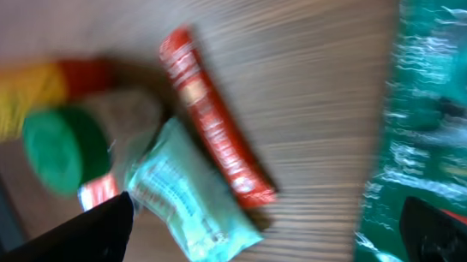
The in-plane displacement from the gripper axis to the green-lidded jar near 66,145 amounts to 0.132 metres left and 0.028 metres down.
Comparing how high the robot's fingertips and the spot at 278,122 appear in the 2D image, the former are lower.
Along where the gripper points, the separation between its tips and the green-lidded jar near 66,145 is 0.082 metres.
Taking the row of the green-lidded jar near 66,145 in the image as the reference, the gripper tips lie below it.
